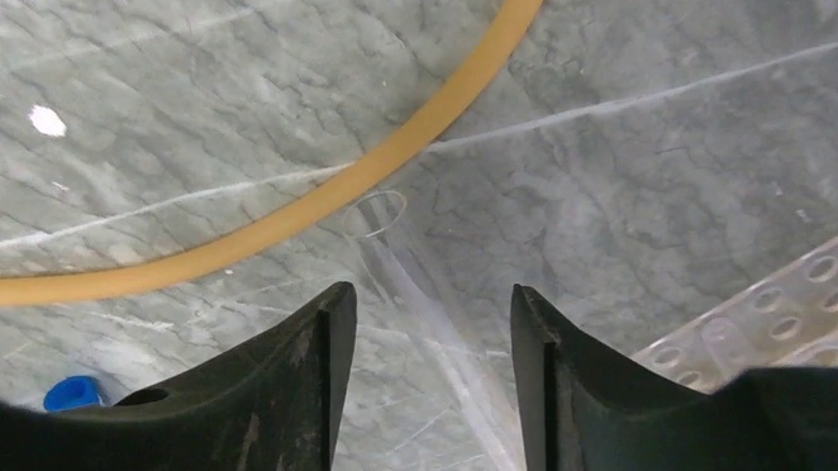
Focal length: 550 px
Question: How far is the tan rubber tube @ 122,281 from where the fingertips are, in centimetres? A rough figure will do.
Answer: Roughly 8 centimetres

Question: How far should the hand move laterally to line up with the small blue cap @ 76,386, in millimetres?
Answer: 109 millimetres to the left

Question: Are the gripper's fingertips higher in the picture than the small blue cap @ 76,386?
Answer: Yes

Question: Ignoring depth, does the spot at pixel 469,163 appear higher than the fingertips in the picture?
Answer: Yes

